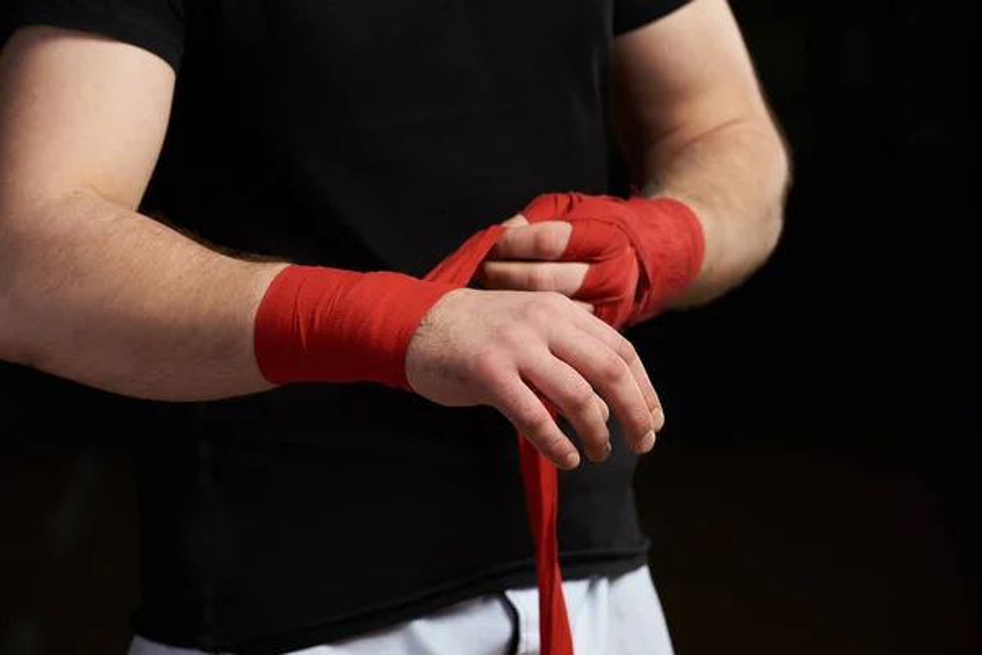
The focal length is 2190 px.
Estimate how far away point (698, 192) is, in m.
1.717
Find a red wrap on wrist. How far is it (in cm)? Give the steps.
Position in the image: (339, 325)
Endpoints: (256, 338), (454, 287)
Span in pixels = √((454 - 256)² + (338 - 287)²) = 204 px
True span ≈ 13.0 cm
Depth = focal length · true span / span in pixels = 2190 · 13.0 / 204 = 139.6 cm
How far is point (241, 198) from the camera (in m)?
1.576
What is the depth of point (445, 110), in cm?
161.5
